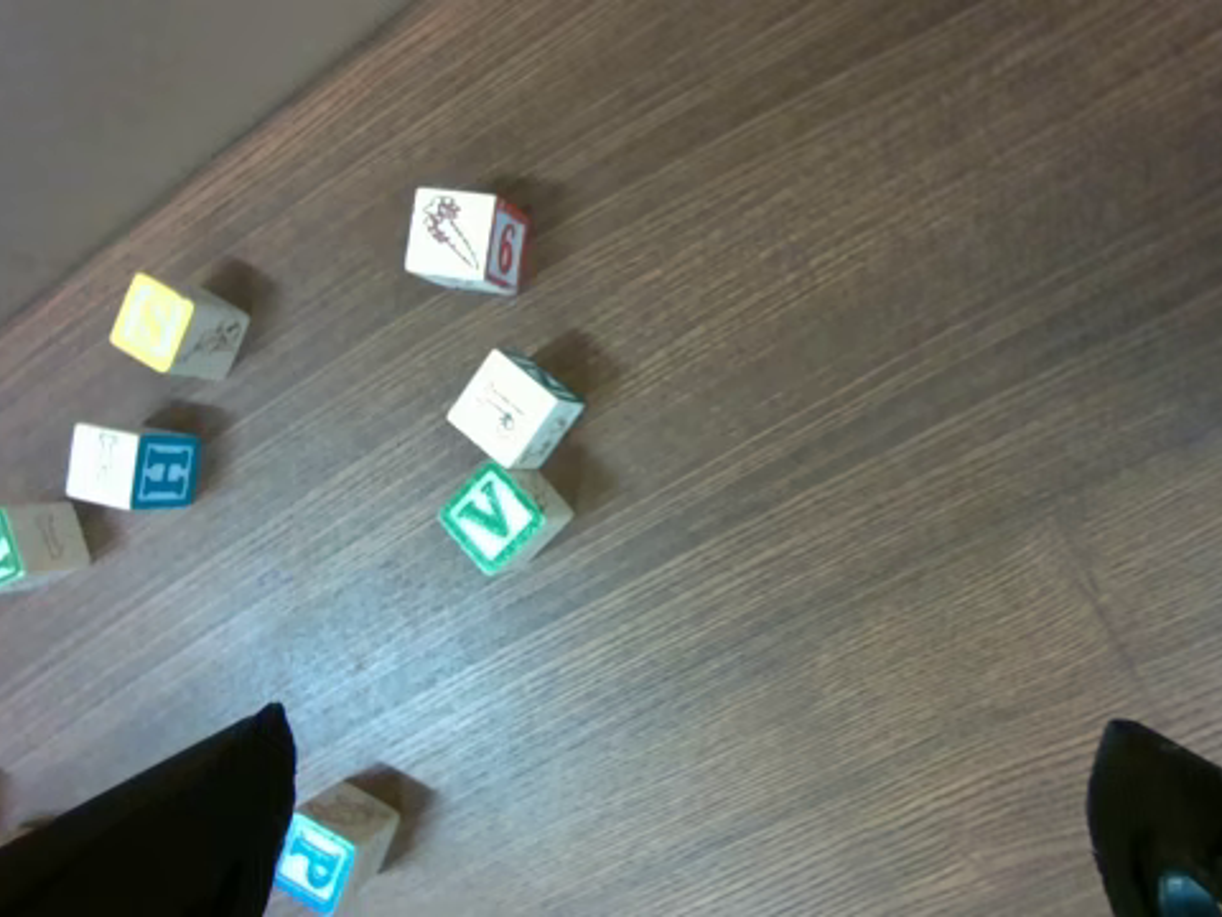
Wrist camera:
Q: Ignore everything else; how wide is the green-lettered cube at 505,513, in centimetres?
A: 4 centimetres.
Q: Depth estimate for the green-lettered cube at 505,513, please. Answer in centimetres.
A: 28 centimetres.
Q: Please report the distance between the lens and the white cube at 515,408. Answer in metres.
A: 0.28 metres.
